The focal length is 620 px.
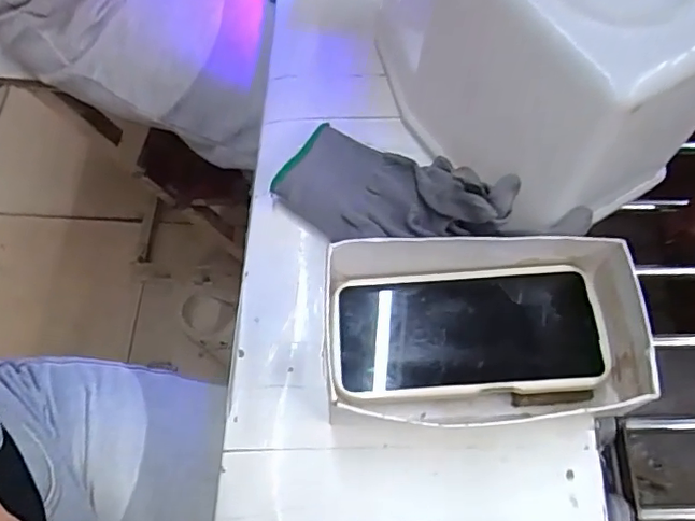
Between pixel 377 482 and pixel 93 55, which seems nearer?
pixel 377 482

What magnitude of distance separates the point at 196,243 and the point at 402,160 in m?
0.894

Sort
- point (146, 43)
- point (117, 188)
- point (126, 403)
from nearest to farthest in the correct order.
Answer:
point (126, 403)
point (146, 43)
point (117, 188)

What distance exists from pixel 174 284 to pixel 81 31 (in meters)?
0.748

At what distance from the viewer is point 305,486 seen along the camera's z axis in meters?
0.368

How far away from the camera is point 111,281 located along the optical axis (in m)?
1.306

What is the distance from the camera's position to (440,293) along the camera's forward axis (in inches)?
15.99

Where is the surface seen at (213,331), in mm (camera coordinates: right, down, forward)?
(-254, 134, 1171)

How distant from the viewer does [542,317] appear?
0.393m

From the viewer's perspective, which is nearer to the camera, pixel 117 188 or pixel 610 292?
pixel 610 292

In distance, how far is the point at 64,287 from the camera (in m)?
1.319

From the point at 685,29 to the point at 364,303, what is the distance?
239 mm

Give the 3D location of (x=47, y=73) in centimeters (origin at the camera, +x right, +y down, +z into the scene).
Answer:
(-32.2, -20.1, 66.4)

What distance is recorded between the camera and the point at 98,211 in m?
1.345

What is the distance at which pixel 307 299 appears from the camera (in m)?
0.419

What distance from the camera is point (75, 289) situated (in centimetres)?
131.3

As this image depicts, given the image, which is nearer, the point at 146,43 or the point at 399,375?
the point at 399,375

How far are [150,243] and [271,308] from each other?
37.83 inches

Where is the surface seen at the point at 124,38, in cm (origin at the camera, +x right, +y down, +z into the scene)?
(-22.2, -22.1, 61.4)

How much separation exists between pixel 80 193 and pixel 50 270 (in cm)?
17.9

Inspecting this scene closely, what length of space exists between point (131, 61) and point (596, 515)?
56.8cm

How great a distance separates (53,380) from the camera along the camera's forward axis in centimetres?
46.8

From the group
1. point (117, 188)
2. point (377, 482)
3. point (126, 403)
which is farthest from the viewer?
point (117, 188)
